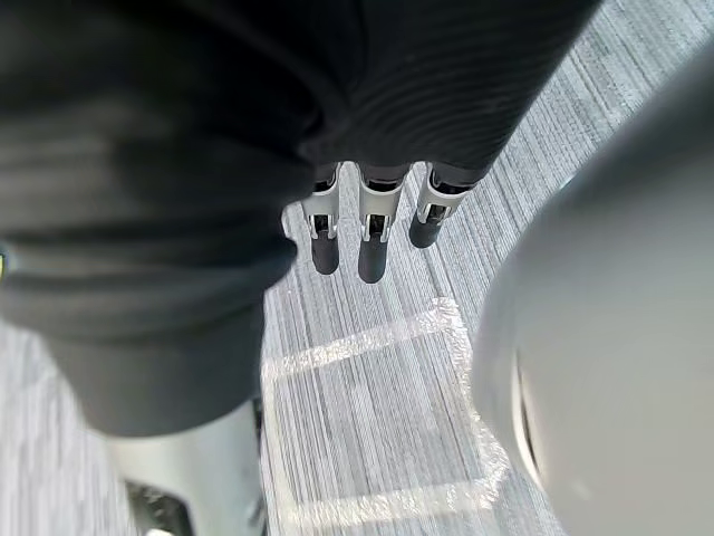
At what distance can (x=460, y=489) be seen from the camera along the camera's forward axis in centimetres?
50.6

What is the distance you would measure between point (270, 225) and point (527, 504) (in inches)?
22.73

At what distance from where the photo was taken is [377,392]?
0.586 m

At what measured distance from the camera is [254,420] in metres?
0.066

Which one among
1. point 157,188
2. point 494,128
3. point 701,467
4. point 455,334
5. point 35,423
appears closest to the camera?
point 157,188

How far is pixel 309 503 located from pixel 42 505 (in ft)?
3.110

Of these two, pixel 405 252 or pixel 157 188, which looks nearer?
pixel 157 188

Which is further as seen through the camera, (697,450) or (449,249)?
(449,249)

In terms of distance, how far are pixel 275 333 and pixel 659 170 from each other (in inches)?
25.68

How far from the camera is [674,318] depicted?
0.130 metres

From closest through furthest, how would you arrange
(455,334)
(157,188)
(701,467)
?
1. (157,188)
2. (701,467)
3. (455,334)

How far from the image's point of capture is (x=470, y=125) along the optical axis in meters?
0.078

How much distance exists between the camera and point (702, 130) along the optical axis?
0.126 metres

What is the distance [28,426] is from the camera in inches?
42.27

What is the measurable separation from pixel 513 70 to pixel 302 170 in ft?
0.142

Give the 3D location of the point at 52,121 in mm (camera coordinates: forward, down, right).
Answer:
(40, -20, -36)

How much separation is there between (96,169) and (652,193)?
0.185 meters

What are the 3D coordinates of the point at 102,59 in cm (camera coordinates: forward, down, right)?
(3.9, -2.6, -2.9)

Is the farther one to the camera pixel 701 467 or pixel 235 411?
pixel 701 467

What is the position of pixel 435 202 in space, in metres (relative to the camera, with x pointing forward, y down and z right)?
(0.137, -0.032, 0.035)

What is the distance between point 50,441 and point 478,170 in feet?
4.586

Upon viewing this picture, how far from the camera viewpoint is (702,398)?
4.82 inches

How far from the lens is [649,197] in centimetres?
13.8
